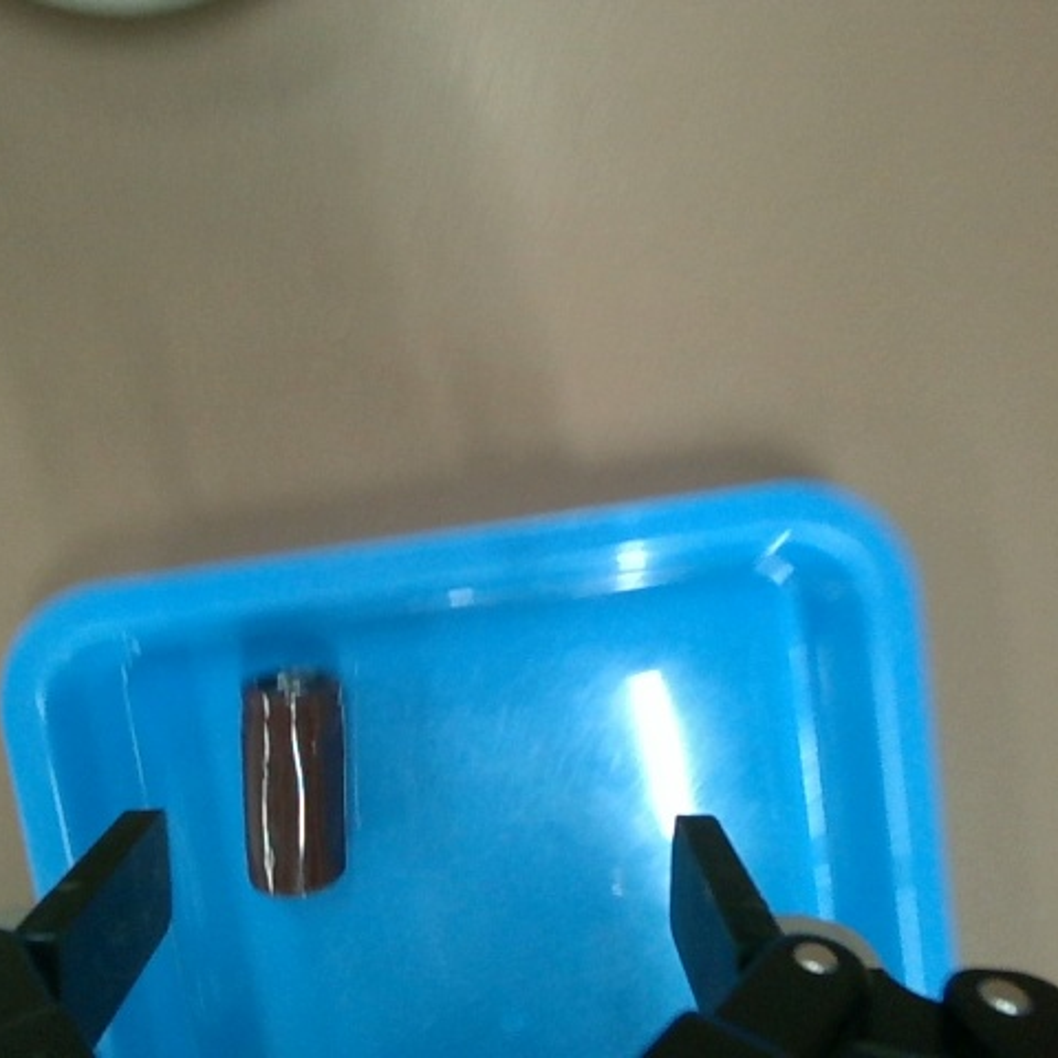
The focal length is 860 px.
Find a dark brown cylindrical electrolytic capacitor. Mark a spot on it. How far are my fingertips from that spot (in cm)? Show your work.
Where the fingertips would meet: pixel (420, 861), depth ≈ 16.4 cm
Dark brown cylindrical electrolytic capacitor: pixel (294, 721), depth ≈ 24.2 cm
Ahead = object depth − fingertip depth = 24.2 − 16.4 = 7.8 cm
Right of the fingertips ≈ -4.1 cm
Down from the fingertips ≈ -1.0 cm
Straight-line distance = √(ahead² + right² + down²) = √(7.8² + (-4.1)² + (-1.0)²) = 8.9 cm
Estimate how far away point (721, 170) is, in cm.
25.4
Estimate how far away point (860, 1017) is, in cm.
9.6
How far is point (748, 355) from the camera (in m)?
0.259
